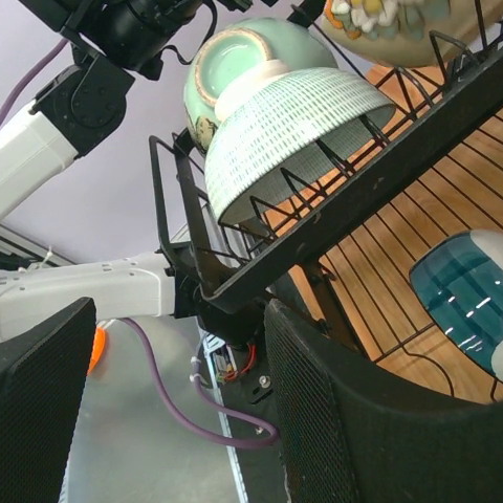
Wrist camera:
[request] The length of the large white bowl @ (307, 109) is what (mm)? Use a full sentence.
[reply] In real life, the large white bowl @ (307, 109) is about 93 millimetres long.
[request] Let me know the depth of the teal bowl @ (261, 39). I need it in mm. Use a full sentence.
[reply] From the viewpoint of this photo, the teal bowl @ (261, 39) is 281 millimetres away.
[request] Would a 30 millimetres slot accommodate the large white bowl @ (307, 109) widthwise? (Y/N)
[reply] N
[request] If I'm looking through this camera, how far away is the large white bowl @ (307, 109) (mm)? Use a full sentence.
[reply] The large white bowl @ (307, 109) is at a depth of 206 millimetres.
